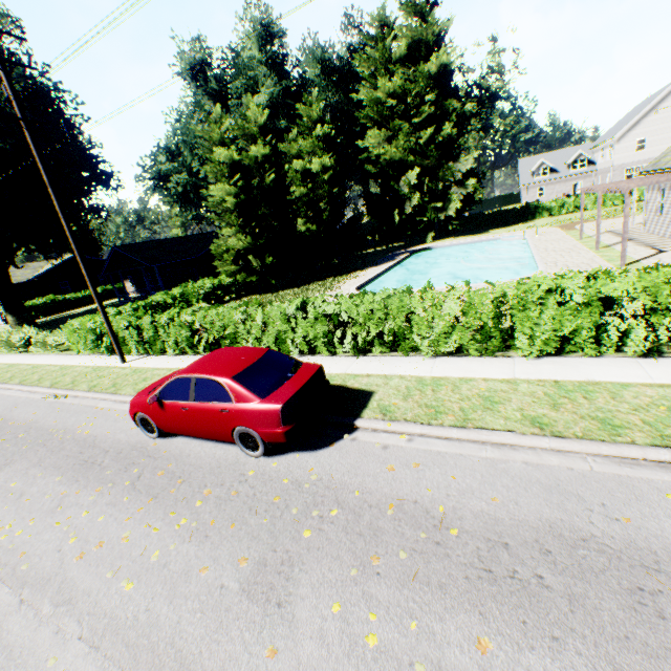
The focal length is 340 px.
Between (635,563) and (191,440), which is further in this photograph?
(191,440)

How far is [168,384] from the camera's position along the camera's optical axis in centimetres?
700

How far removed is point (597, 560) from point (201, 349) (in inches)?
471

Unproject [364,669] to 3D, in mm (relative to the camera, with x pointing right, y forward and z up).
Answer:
(261, 3041, -3027)

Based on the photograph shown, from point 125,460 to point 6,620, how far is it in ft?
10.1

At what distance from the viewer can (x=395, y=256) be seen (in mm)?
32375

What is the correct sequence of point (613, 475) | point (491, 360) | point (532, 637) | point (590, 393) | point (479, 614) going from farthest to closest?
1. point (491, 360)
2. point (590, 393)
3. point (613, 475)
4. point (479, 614)
5. point (532, 637)

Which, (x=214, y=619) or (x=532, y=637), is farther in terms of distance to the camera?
(x=214, y=619)

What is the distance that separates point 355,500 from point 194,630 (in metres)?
2.36

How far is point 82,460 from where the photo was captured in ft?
24.3

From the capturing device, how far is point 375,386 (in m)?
7.90

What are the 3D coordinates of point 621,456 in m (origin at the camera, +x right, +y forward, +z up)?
(4.06, 4.77, -1.72)

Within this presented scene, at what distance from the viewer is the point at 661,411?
17.5 feet

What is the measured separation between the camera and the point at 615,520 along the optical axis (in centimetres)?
392

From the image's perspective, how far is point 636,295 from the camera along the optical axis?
661 cm

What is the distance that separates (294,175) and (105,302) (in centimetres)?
3139

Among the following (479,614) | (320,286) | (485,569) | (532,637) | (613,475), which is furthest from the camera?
(320,286)

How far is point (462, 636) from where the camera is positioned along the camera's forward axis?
123 inches

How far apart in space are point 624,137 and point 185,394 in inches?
2334

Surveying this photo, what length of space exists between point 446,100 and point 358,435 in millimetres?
40589

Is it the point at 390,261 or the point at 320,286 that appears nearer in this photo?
the point at 320,286

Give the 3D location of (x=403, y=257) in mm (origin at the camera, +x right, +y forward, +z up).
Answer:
(6094, 30234, 7039)

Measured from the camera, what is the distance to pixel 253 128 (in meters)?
24.9
